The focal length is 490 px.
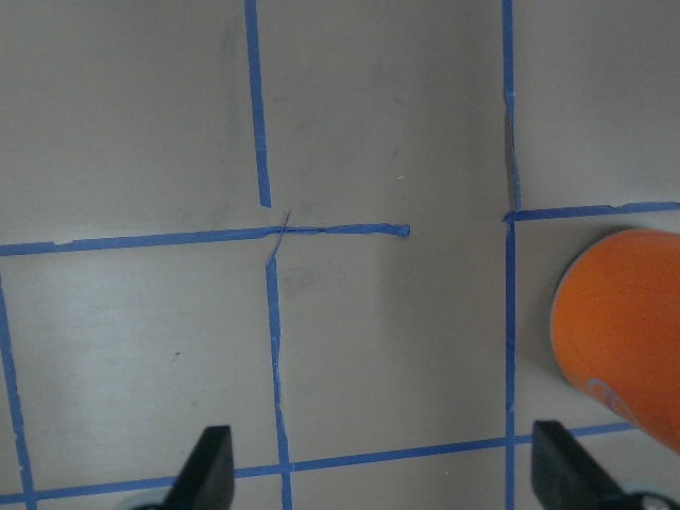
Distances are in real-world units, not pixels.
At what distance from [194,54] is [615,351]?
0.434 meters

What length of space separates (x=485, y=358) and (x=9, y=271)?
45.7 cm

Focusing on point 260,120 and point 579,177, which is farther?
point 579,177

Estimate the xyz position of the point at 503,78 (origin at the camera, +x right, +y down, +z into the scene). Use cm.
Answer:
(15.3, -16.9, 46.6)

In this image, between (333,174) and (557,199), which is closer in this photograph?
(333,174)

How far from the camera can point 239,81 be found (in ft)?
1.438

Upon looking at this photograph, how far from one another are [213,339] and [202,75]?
0.240 metres

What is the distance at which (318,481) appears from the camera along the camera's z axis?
50.3 centimetres

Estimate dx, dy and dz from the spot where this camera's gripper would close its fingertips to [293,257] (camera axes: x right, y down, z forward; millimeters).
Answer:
(-57, -57, 306)

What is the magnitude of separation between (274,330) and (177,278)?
10.2 cm

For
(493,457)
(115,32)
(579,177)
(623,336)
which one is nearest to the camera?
(623,336)

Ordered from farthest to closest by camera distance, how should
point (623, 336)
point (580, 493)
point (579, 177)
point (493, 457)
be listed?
1. point (493, 457)
2. point (579, 177)
3. point (623, 336)
4. point (580, 493)

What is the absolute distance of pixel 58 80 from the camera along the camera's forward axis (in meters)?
0.420

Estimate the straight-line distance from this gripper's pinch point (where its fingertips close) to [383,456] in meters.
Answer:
0.378

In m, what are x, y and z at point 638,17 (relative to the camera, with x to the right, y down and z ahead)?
(0.287, -0.231, 0.473)

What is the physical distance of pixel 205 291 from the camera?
0.461m

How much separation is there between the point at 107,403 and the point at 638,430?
0.554m

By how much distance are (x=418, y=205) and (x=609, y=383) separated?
0.225 m

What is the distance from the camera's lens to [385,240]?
0.475 m

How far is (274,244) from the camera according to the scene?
0.463 meters

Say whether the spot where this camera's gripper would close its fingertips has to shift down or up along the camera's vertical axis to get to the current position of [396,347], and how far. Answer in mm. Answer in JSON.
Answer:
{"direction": "down", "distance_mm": 33}

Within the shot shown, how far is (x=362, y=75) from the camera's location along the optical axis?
45.0 cm

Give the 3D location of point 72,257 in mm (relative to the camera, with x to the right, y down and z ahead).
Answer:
(-241, 1, 442)

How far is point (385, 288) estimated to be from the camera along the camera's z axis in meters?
0.481

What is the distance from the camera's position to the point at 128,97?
429 mm

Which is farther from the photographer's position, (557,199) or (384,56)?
(557,199)

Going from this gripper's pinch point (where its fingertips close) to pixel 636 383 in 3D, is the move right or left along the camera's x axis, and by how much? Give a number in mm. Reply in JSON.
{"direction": "right", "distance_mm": 214}
